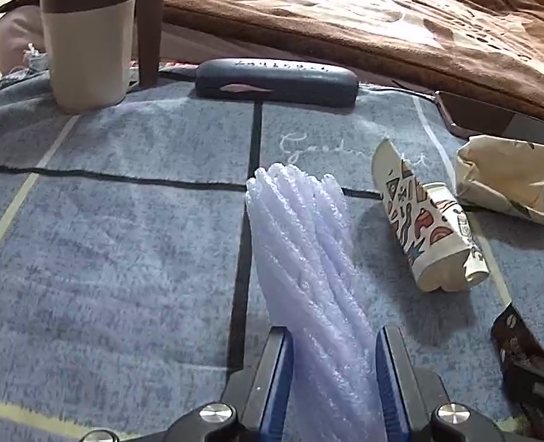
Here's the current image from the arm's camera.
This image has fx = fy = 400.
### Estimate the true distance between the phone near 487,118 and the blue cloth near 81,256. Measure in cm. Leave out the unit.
39.1

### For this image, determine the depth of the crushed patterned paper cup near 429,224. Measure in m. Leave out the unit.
0.183

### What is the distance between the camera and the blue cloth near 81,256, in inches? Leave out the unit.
7.8

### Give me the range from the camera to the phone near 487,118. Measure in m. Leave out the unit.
0.366

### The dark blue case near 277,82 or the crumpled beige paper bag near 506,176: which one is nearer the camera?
crumpled beige paper bag

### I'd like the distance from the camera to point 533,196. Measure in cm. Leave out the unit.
24.8

